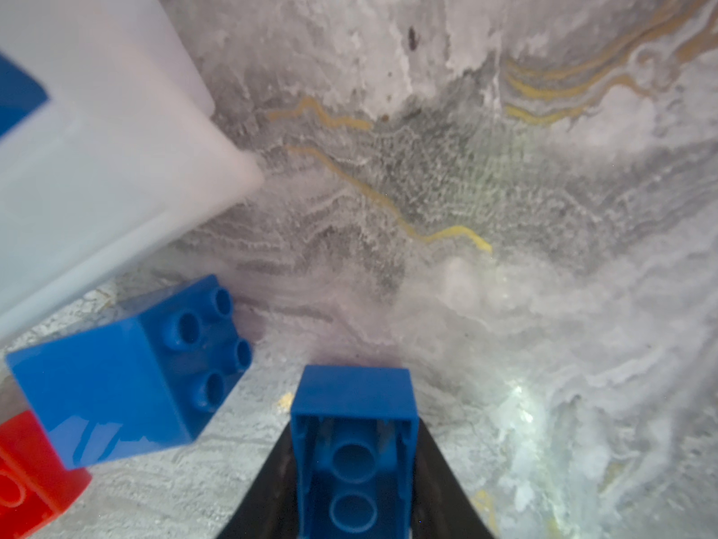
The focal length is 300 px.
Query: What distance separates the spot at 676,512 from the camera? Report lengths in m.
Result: ~0.103 m
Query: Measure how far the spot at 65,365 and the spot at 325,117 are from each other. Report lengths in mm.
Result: ~84 mm
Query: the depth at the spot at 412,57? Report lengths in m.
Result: ~0.075 m
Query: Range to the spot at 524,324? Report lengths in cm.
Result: ~9.1 cm
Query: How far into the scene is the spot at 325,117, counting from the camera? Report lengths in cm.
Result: ~8.0 cm
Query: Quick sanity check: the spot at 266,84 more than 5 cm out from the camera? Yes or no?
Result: yes
